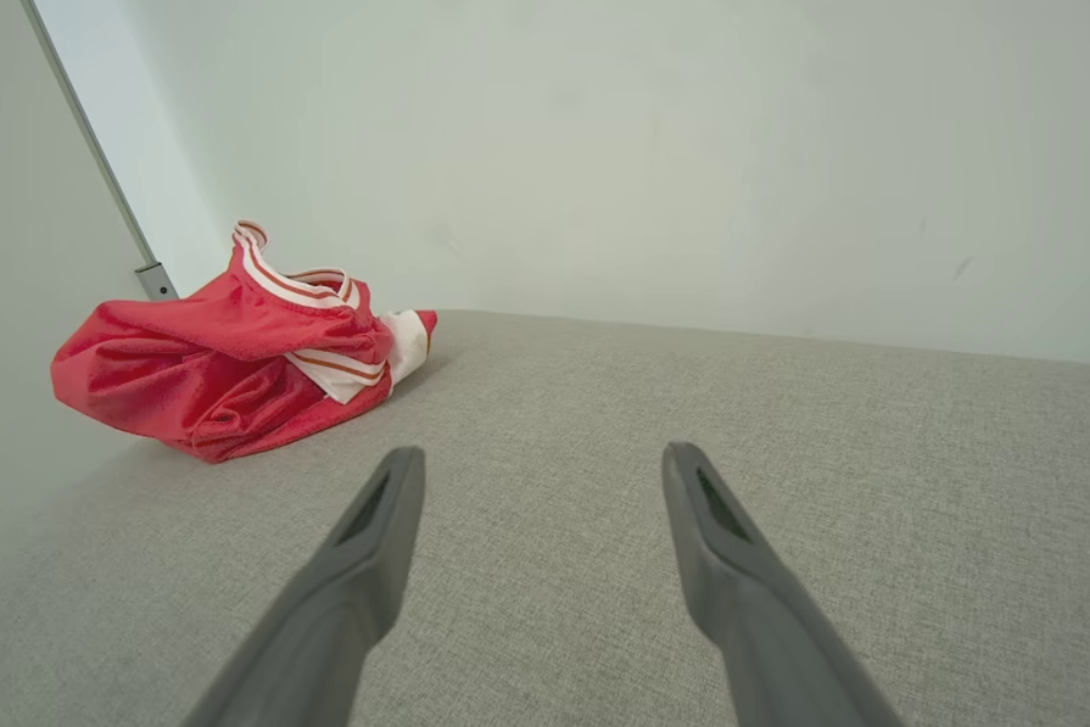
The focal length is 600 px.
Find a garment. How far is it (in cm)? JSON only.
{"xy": [235, 364], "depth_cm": 40.1}
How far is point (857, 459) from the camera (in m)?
0.273
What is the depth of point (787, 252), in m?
0.567
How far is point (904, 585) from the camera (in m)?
0.212
